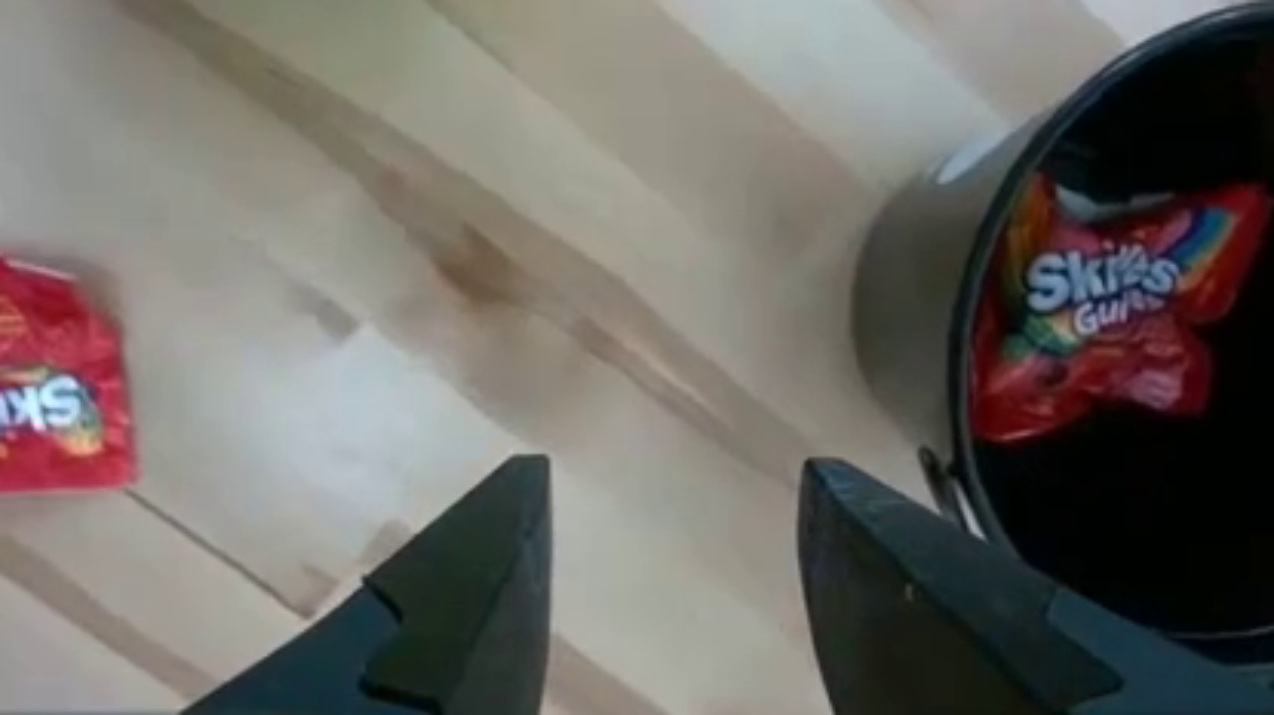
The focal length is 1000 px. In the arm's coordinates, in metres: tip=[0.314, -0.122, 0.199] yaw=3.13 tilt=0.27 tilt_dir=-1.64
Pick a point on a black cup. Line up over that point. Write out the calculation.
Black cup: at (1226, 323)
Where the gripper would land: (629, 342)
Gap right in the picture ≈ 0.177 m
Gap up in the picture ≈ 0.008 m
Picture right, in the arm's axes = (cos(yaw), sin(yaw)) = (cos(3.13), sin(3.13)) = (-1.000, 0.012)
Picture up, in the arm's axes = (-sin(yaw), cos(yaw)) = (-0.012, -1.000)
Move = gap right × picture right + gap up × picture up = 0.177 × (-1.000, 0.012) + 0.008 × (-0.012, -1.000) = (-0.177, -0.006) m
New position = tip + move = (0.314, -0.122) + (-0.177, -0.006) = (0.137, -0.128) m
Length of the move = √((-0.177)² + (-0.006)²) = 0.177 m
Lined up before the move (within 0.02 m)? 0.177 ≥ 0.02, so no
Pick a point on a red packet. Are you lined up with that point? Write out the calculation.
Red packet: at (1115, 302)
Where the gripper would land: (629, 342)
Gap right in the picture ≈ 0.137 m
Gap up in the picture ≈ 0.016 m
Picture right, in the arm's axes = (cos(yaw), sin(yaw)) = (cos(3.13), sin(3.13)) = (-1.000, 0.012)
Picture up, in the arm's axes = (-sin(yaw), cos(yaw)) = (-0.012, -1.000)
Move = gap right × picture right + gap up × picture up = 0.137 × (-1.000, 0.012) + 0.016 × (-0.012, -1.000) = (-0.137, -0.014) m
New position = tip + move = (0.314, -0.122) + (-0.137, -0.014) = (0.177, -0.136) m
Length of the move = √((-0.137)² + (-0.014)²) = 0.138 m
Lined up (within 0.02 m)? 0.138 ≥ 0.02, so no
